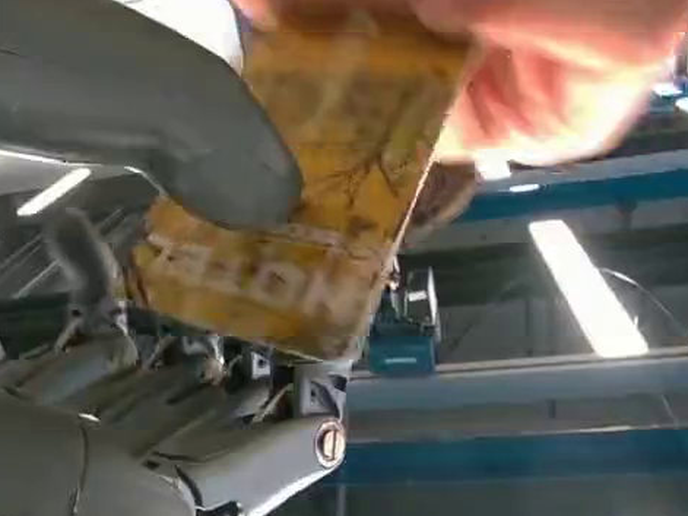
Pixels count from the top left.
**Question:** Tell me the depth offset from the spot at pixel (682, 483) to the spot at pixel (475, 417). Use cm.
**Answer:** ~36 centimetres

**Question:** Estimate how far from the lens the spot at pixel (662, 477) is. Use cm.
**Answer:** ~237 centimetres

**Question:** How distant is the spot at pixel (662, 477) from the spot at pixel (456, 383)? Use cm.
**Answer:** ~80 centimetres

**Question:** Give me the depth of the spot at pixel (566, 456). Use cm.
**Answer:** ~239 centimetres

